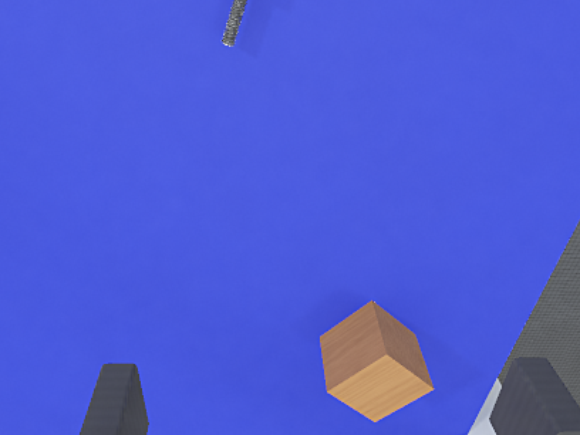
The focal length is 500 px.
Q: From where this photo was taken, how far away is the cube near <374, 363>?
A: Approximately 28.1cm.
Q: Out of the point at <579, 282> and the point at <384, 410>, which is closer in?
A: The point at <384, 410>, it seems.
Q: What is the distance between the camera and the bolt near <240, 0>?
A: It's roughly 21.1cm from the lens.
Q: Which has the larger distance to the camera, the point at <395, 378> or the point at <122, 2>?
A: The point at <395, 378> sits farther back.
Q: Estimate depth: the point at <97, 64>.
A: The depth is 22.9cm.
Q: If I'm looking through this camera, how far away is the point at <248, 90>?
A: That's 24.0cm.
